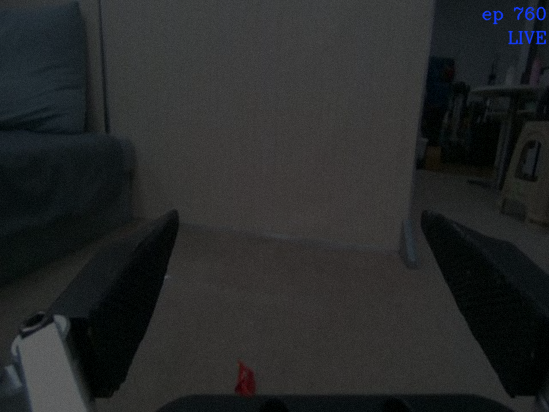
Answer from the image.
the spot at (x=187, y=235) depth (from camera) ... 1191 millimetres
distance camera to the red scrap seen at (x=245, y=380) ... 528 millimetres
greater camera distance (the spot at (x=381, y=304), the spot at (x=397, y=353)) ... the spot at (x=381, y=304)
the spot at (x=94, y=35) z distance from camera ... 1186 millimetres
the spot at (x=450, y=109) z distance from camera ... 4996 millimetres
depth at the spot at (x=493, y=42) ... 5211 millimetres
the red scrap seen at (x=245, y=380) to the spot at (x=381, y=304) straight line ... 457 millimetres
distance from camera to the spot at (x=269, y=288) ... 851 millimetres
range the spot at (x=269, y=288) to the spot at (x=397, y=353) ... 379 millimetres
